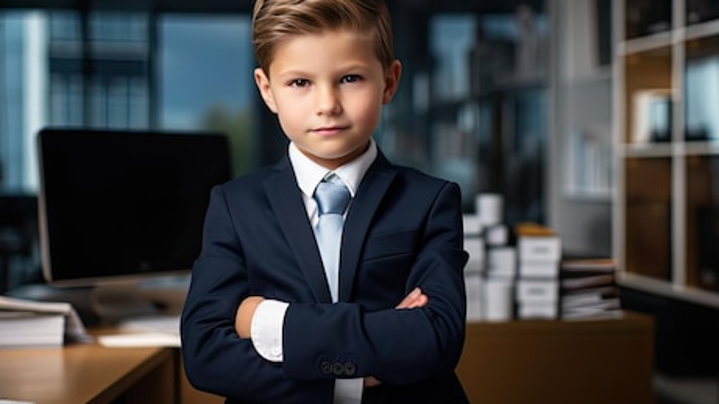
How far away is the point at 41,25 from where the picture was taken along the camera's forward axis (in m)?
5.19

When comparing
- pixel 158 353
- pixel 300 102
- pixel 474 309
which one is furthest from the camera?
pixel 474 309

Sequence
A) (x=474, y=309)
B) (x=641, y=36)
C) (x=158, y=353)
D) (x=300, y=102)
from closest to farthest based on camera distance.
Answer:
(x=300, y=102), (x=158, y=353), (x=474, y=309), (x=641, y=36)

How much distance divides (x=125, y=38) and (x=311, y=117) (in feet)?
13.4

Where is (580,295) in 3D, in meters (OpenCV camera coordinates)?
(0.58, 0.24, 2.85)

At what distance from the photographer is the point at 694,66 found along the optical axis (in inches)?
171

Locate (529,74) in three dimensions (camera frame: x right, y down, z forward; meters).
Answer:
(0.85, -0.64, 5.43)

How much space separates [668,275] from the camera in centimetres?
465

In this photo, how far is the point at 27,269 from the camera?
17.2ft

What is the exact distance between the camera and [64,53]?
5.22 m

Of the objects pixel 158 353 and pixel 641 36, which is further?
pixel 641 36

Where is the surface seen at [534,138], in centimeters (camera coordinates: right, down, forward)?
(87, -32, 547)

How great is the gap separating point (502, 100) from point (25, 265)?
2436mm

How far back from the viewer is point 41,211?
2.60m

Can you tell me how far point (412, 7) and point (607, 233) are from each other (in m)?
1.45

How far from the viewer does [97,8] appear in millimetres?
5224

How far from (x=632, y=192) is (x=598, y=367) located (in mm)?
2237

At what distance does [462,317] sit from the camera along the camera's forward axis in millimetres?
1440

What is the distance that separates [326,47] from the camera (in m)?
1.39

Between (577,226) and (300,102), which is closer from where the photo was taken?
(300,102)

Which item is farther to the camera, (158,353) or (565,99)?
(565,99)

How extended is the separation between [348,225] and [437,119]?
399 cm

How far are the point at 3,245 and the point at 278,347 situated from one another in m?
4.11
